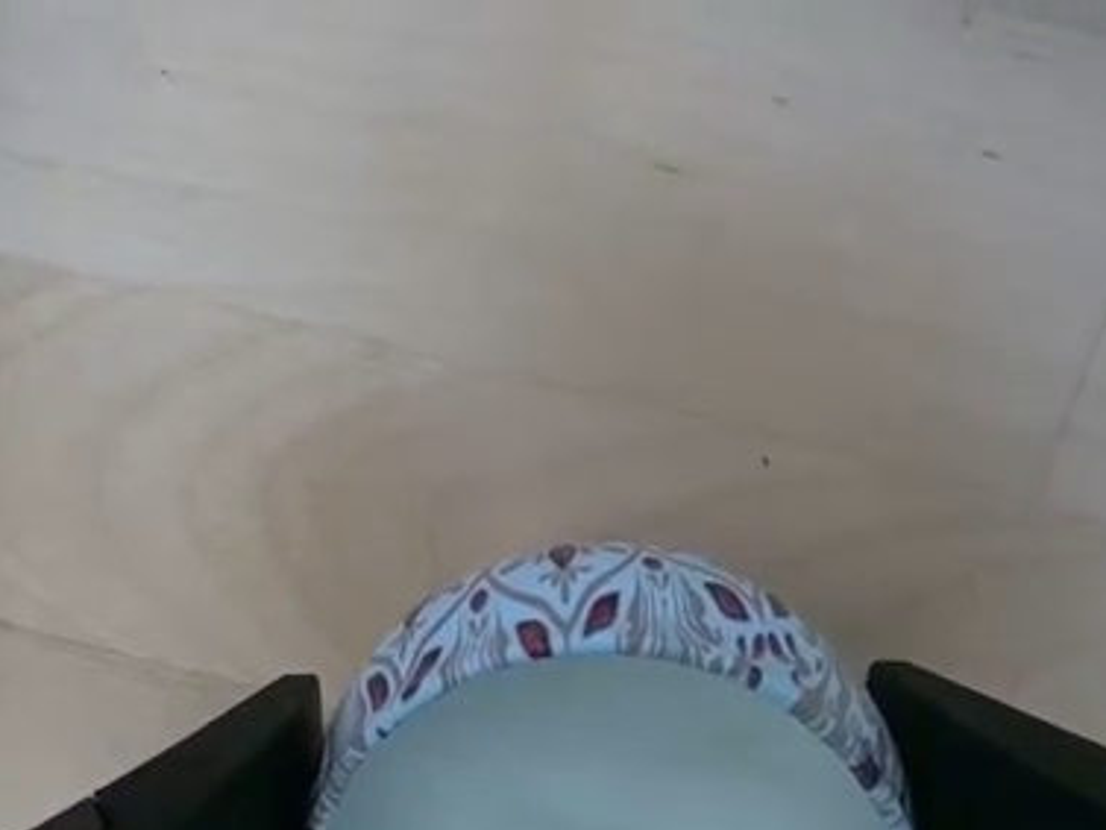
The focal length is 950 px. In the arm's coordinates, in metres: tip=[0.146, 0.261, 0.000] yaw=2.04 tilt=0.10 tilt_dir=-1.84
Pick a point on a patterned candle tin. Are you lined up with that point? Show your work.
Patterned candle tin: at (614, 808)
Spot straight below the gripper: (584, 703)
Error right in the picture ≈ 0.003 m
Error up in the picture ≈ -0.001 m
Picture right, in the arm's axes = (cos(yaw), sin(yaw)) = (cos(2.04), sin(2.04)) = (-0.452, 0.892)
Picture up, in the arm's axes = (-sin(yaw), cos(yaw)) = (-0.892, -0.452)
Move = error right × picture right + error up × picture up = 0.003 × (-0.452, 0.892) + (-0.001) × (-0.892, -0.452) = (0.000, 0.003) m
New position = tip + move = (0.146, 0.261) + (0.000, 0.003) = (0.146, 0.264) m
Length of the move = √(0.000² + 0.003²) = 0.003 m
Lined up (within 0.02 m)? 0.003 < 0.02, so yes
